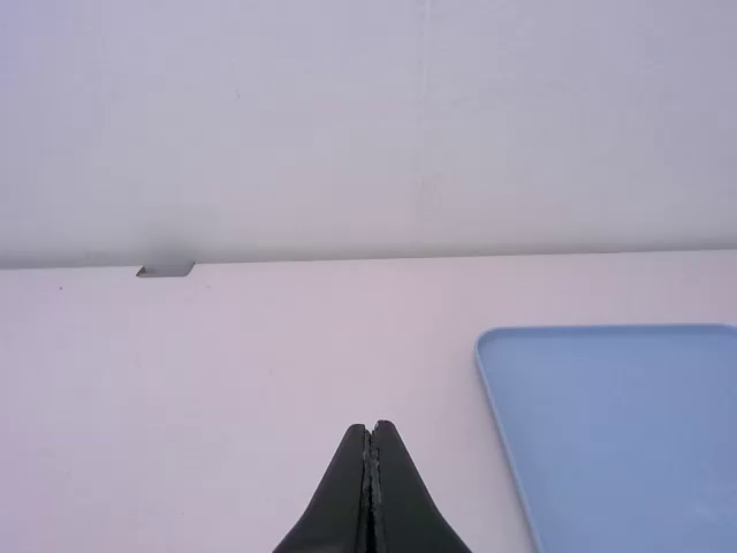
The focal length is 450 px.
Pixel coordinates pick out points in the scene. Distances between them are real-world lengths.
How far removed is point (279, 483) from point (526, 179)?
17.78 inches

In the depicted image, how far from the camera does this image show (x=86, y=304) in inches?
19.63

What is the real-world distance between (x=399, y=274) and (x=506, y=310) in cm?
13.5

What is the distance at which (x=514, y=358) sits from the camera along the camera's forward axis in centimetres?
40.9

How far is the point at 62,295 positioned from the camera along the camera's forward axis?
516 millimetres

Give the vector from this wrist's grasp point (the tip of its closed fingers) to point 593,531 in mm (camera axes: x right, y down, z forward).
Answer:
(135, 117, 177)

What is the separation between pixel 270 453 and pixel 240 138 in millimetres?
365

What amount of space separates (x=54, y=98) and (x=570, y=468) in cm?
62.6

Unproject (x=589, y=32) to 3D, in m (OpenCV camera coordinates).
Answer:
(0.237, -0.269, 0.484)

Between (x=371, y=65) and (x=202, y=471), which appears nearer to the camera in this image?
(x=202, y=471)

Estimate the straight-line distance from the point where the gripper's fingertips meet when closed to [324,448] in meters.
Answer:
0.253

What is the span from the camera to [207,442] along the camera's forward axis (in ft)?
1.101

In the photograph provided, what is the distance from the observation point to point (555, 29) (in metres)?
0.481

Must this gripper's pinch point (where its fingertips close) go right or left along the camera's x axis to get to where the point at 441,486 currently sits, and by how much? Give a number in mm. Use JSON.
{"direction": "right", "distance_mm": 47}

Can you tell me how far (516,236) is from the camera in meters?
0.604

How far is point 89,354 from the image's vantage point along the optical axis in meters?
0.425

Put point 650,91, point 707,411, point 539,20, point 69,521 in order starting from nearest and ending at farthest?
point 69,521 → point 707,411 → point 539,20 → point 650,91

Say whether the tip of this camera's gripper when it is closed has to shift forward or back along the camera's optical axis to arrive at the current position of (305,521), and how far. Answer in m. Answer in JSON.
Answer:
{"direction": "back", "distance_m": 0.036}

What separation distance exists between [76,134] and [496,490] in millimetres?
573

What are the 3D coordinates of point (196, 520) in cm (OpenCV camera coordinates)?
(-11.0, 15.1, 28.4)

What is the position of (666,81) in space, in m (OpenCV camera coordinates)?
(0.338, -0.229, 0.510)

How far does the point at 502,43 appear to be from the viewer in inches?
19.15

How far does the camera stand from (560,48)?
49.1 cm

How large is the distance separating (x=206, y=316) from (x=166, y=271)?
0.421ft

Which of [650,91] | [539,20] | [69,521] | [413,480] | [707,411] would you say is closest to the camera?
[413,480]

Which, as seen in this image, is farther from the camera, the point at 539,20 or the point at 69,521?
the point at 539,20

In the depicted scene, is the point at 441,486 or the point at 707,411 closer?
the point at 441,486
